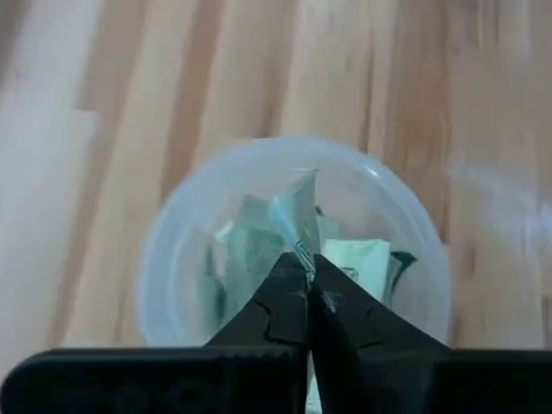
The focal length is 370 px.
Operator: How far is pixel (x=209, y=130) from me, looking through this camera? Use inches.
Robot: Looks like 8.0 inches.
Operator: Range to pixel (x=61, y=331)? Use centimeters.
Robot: Around 17.5 centimeters.
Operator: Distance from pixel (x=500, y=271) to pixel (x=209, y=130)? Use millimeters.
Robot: It's about 166 millimeters.
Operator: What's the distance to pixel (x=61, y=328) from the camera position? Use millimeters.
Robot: Its depth is about 175 millimeters.
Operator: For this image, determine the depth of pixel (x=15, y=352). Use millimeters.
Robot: The camera is 172 millimeters from pixel (x=15, y=352).
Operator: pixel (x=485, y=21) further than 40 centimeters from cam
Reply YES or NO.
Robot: NO.
